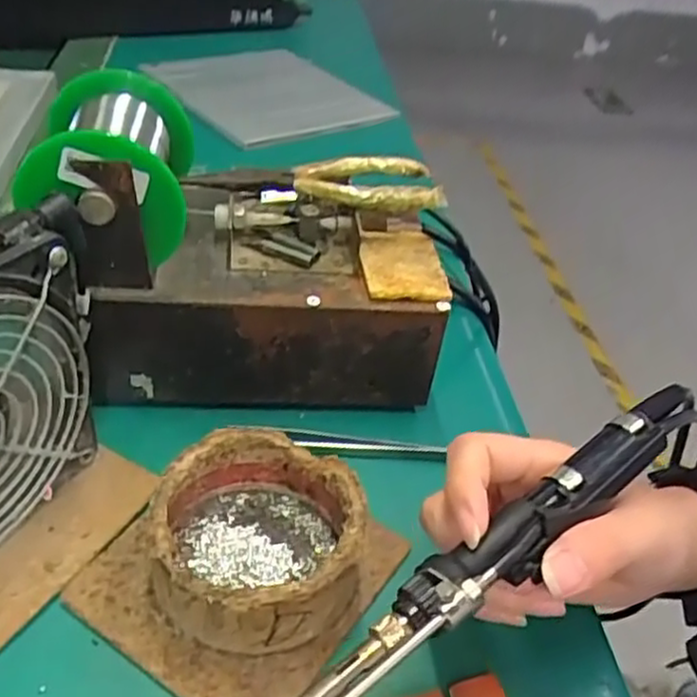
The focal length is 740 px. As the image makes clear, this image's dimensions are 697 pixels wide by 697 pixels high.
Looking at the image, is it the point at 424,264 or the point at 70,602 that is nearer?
the point at 70,602

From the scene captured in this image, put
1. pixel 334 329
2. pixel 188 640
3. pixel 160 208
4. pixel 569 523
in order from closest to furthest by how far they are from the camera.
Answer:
pixel 569 523 → pixel 188 640 → pixel 160 208 → pixel 334 329

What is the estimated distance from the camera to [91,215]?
1.011 feet

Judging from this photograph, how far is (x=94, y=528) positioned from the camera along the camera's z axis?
1.023ft

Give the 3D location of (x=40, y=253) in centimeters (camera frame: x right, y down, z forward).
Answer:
(-11.0, -3.4, 26.2)

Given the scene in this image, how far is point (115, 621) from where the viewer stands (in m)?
0.283

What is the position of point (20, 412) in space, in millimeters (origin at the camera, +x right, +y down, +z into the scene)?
(-125, 24, 280)

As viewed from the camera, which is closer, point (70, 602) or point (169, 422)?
point (70, 602)

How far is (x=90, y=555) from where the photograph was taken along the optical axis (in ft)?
0.995

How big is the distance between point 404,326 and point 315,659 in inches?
6.19

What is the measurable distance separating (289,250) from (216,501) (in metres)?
0.129

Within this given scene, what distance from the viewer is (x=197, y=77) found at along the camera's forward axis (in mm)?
749

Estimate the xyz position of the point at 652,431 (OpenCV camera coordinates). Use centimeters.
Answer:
(11.4, 3.1, 27.6)

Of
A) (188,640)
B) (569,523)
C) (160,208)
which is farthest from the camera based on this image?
(160,208)

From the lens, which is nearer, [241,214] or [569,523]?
[569,523]

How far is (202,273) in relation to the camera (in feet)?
1.170

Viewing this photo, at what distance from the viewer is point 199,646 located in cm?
27.5

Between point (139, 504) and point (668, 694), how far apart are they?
0.349 metres

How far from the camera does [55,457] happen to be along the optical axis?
30.7 centimetres

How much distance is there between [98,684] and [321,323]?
0.177 meters

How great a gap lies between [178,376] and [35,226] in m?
0.123

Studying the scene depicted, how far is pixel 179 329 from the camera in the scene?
34.7cm

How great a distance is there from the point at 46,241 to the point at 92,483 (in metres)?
0.119
